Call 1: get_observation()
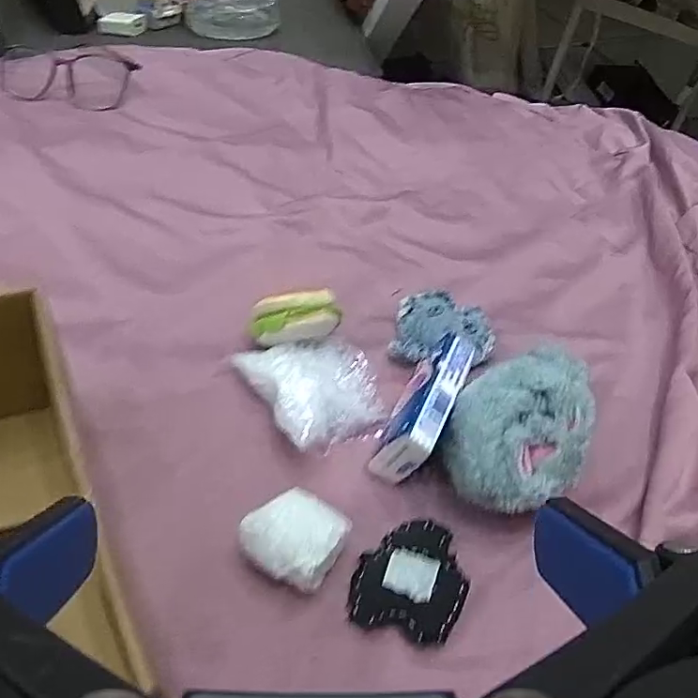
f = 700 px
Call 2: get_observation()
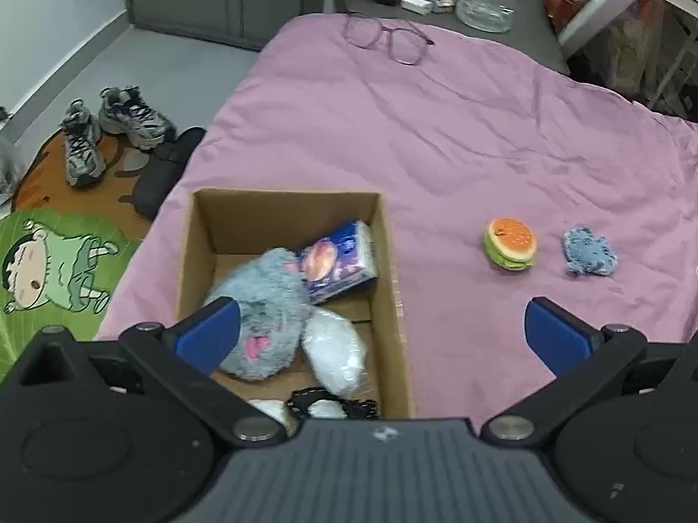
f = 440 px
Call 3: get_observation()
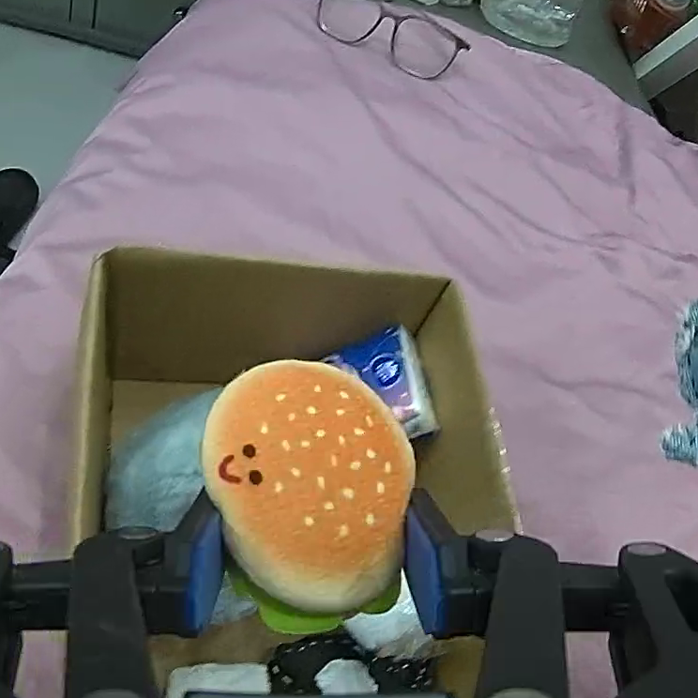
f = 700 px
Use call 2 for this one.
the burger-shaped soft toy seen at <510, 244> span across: 55 mm.
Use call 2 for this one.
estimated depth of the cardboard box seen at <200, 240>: 337 mm.
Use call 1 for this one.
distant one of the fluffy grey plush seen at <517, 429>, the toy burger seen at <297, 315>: The toy burger.
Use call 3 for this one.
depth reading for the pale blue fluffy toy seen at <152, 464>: 251 mm.
